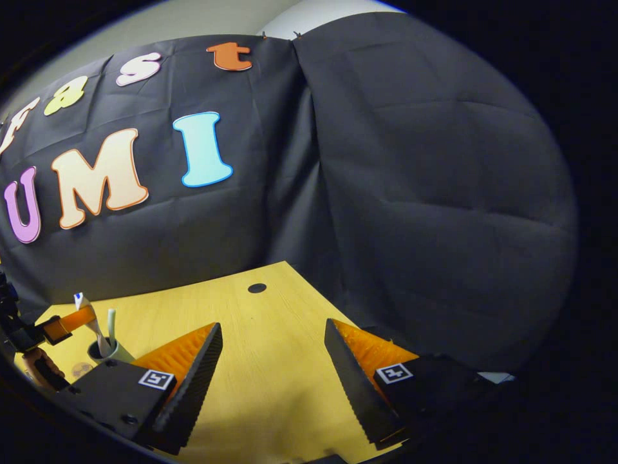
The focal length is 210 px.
depth at the surface at (128,368):
4.6 centimeters.
the surface at (262,152) depth beyond the surface at (134,251):
18.3 centimeters.
the surface at (173,344) vs the surface at (157,346) nearer:
The surface at (173,344).
estimated depth of the surface at (351,290):
88.8 centimeters.
